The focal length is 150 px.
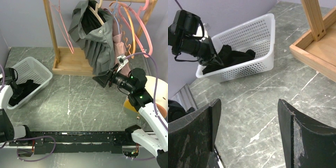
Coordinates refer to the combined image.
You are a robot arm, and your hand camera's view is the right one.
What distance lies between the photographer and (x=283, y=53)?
611mm

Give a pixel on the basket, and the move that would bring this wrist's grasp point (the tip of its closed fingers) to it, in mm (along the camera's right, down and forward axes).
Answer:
(251, 33), offset (2, -252, 553)

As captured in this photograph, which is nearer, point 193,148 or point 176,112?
point 193,148

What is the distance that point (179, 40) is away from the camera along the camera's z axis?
468 millimetres

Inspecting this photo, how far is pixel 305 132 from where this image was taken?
0.220 ft

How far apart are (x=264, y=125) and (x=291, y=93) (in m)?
0.14

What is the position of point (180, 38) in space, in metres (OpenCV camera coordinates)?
(-0.220, -0.139, 0.466)

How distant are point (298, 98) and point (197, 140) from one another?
1.387ft

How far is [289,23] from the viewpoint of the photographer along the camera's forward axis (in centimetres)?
70.1

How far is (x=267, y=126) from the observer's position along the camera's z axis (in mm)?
468

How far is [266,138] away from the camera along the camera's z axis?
450 mm

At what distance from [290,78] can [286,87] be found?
37mm

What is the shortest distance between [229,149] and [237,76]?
28.6cm

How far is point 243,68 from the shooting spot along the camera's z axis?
0.56 m

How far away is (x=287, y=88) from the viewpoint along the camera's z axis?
510mm

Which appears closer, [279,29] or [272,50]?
[272,50]

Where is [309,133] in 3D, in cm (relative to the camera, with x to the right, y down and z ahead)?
(2.4, 2.0, 6.2)

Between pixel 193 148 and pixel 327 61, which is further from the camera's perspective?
pixel 327 61
